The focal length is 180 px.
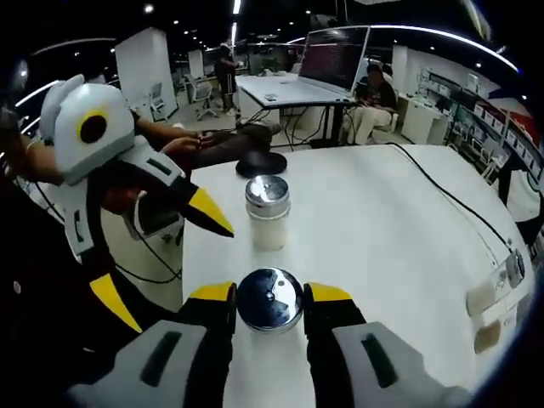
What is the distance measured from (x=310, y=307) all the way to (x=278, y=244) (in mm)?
130

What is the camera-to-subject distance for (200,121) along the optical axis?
118.42 inches

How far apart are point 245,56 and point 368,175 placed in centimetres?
438.6

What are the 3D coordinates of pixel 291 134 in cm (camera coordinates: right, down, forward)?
(26.5, -82.6, 204.5)

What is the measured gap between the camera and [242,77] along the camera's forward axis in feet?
7.70

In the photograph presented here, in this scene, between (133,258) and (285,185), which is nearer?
(285,185)

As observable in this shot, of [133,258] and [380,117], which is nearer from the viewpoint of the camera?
[133,258]

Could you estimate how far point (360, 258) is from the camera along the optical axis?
0.677ft

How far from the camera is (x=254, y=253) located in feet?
0.73

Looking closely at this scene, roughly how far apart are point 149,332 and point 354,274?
216mm

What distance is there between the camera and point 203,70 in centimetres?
370.1

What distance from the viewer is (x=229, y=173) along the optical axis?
1.155 ft

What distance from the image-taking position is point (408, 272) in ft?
0.59

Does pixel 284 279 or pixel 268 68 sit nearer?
pixel 284 279

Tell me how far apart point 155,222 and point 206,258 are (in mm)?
611

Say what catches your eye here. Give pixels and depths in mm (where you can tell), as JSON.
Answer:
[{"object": "black cable", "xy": [442, 190]}, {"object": "seasoning bottle", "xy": [269, 299], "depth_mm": 100}, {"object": "dark mouse", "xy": [261, 163], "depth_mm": 337}, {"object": "white table", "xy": [382, 255], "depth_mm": 205}]

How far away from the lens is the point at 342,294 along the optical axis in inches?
3.29

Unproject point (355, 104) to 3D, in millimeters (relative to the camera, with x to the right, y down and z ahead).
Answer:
(239, -276, 402)
